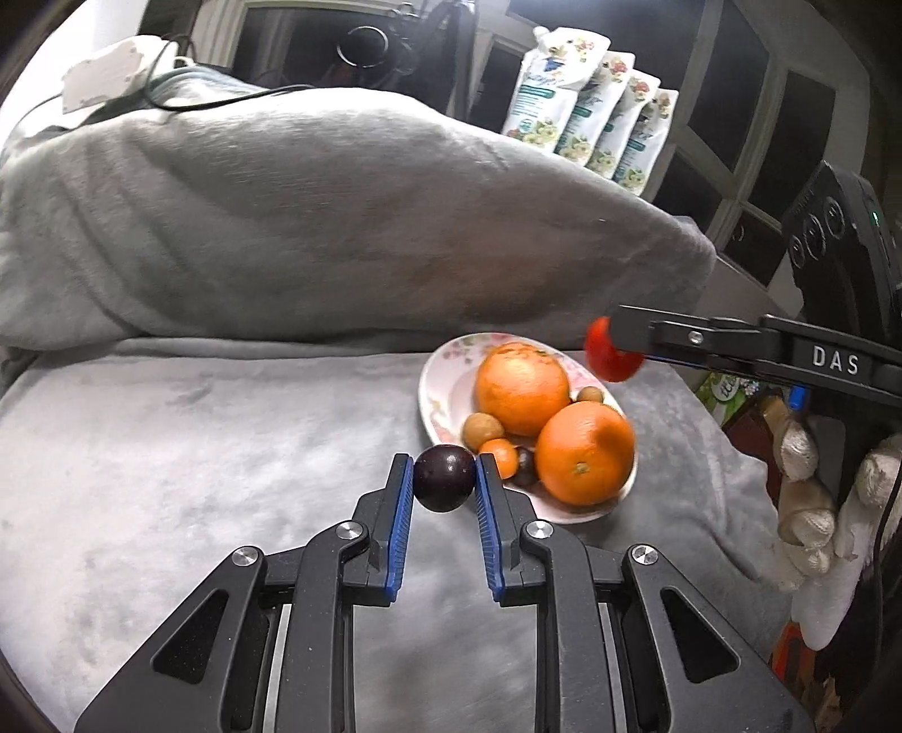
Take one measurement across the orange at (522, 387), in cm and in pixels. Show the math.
True size ≈ 6.1 cm
Edges: (498, 420), (548, 353)
Size in the image = √((548 - 498)² + (420 - 353)²) = 84 px
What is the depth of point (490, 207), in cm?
22.7
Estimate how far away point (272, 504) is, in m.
0.17
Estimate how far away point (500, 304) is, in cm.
30.1
